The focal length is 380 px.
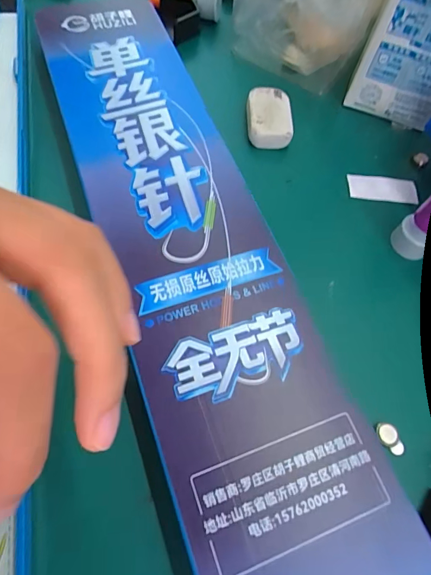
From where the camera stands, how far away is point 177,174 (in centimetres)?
21.4

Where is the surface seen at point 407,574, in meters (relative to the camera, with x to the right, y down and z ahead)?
(0.069, 0.103, 0.137)

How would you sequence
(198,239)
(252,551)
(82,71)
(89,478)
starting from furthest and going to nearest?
(82,71) > (198,239) > (89,478) > (252,551)

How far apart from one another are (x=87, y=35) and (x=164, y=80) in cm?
7.3

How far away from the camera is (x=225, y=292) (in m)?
0.184

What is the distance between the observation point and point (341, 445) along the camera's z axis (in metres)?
0.156

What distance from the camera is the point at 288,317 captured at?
0.180 metres

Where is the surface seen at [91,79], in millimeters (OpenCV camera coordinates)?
(-80, -135, 247)

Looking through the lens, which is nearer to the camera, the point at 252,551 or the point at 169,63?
the point at 252,551

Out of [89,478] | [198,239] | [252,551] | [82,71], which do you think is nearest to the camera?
[252,551]

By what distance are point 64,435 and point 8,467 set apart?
0.076 meters

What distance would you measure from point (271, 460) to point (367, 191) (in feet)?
0.610

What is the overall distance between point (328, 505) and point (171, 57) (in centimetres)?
27.7

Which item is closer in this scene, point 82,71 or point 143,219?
point 143,219

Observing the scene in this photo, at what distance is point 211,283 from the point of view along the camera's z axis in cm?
18.6

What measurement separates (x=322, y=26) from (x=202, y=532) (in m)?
0.313

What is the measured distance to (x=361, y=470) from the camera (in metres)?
0.152

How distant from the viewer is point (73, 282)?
9.2 cm

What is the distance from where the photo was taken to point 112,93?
242mm

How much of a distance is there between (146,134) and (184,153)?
2.7cm

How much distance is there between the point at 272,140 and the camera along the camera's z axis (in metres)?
0.257

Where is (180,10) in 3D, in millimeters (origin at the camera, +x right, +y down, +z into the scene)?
(-28, -224, 308)

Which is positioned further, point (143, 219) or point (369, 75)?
point (369, 75)
